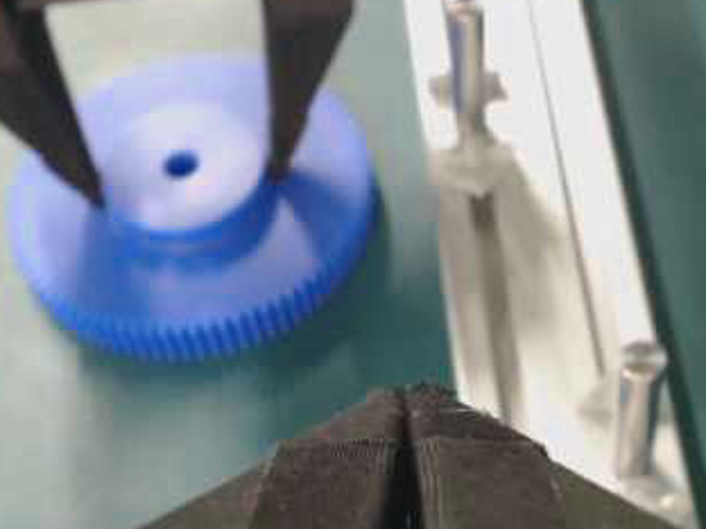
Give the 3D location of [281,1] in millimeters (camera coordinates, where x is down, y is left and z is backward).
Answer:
(-67, 18, -385)

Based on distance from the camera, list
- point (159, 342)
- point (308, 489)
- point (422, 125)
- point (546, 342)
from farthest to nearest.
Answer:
point (422, 125) > point (159, 342) > point (546, 342) > point (308, 489)

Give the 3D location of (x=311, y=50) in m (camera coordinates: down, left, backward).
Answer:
(-0.057, 0.011, -0.403)

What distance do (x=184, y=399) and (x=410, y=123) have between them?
125 mm

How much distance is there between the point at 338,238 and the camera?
45.6 centimetres

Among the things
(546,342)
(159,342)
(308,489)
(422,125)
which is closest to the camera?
(308,489)

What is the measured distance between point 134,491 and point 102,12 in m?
0.200

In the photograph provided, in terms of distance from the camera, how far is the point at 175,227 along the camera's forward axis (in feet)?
1.479

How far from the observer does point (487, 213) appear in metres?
0.443

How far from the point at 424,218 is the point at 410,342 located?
0.156 ft

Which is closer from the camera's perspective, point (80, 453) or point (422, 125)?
point (80, 453)

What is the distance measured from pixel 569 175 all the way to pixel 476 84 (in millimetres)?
39

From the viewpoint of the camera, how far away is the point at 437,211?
17.55 inches

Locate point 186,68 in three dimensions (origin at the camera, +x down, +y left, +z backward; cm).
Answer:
(-6.7, 5.7, -52.1)

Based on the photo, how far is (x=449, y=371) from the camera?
44.1 centimetres

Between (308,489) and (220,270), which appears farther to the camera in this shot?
(220,270)

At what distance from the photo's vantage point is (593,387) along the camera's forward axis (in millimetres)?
400

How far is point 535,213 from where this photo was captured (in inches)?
17.35

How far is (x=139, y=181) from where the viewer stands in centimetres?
46.3

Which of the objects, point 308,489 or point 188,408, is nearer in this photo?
point 308,489

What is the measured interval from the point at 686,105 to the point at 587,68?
1.59 inches

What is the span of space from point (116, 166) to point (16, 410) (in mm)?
82

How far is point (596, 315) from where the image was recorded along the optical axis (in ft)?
1.363
